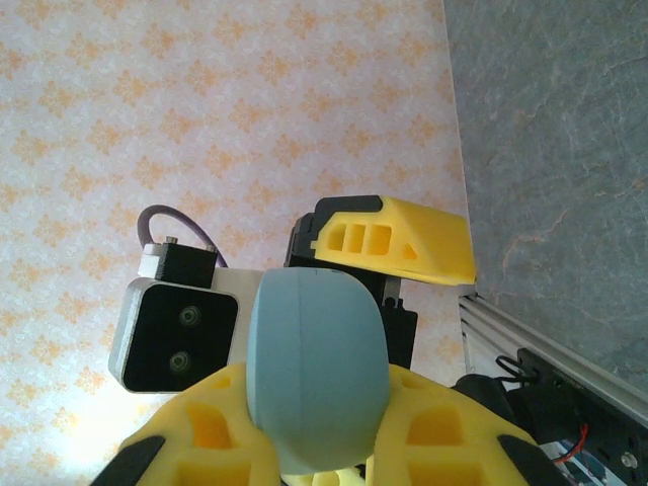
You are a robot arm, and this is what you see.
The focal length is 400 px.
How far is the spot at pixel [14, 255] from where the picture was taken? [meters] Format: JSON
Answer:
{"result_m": 0.685}
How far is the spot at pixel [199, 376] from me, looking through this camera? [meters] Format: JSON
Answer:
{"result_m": 0.158}
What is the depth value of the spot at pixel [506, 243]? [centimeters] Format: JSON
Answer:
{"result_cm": 55.0}
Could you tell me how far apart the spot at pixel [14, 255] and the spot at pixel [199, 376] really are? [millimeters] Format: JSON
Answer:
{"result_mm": 724}
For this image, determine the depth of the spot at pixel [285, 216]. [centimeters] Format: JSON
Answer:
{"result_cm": 71.9}
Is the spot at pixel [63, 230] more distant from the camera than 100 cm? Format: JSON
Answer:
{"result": false}
